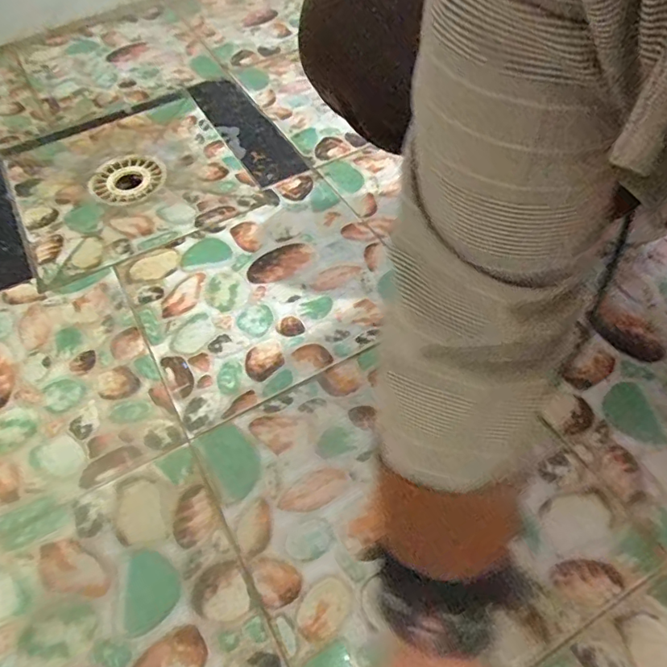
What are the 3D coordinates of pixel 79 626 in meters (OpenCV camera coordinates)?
(-0.198, 0.228, 0.400)

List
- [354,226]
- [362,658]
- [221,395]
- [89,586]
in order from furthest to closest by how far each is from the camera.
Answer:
[354,226] > [221,395] > [89,586] > [362,658]

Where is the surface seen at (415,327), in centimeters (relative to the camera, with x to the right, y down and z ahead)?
(3.8, -0.3, 24.1)

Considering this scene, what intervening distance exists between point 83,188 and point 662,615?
790mm

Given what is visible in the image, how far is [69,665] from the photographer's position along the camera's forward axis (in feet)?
1.258

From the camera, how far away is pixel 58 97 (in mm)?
833

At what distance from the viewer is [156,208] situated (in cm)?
68.9

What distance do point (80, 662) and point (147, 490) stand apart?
0.133 metres

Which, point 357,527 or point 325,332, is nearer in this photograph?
point 357,527

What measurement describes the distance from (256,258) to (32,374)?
27.4 centimetres

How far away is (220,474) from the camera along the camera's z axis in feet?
1.547

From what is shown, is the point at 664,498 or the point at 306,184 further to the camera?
the point at 306,184

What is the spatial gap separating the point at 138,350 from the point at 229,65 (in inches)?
22.75

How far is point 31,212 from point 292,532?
55.1 cm

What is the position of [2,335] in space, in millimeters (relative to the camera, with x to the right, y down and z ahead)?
(-366, 2, 567)

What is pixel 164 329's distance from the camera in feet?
1.871

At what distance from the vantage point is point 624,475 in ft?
1.469

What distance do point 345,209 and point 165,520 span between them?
0.422 m

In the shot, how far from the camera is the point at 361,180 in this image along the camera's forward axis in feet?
2.295

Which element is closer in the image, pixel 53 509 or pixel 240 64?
pixel 53 509

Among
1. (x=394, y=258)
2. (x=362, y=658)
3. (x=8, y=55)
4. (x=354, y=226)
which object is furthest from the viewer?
(x=8, y=55)

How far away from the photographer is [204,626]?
1.305ft

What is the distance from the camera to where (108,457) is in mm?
481
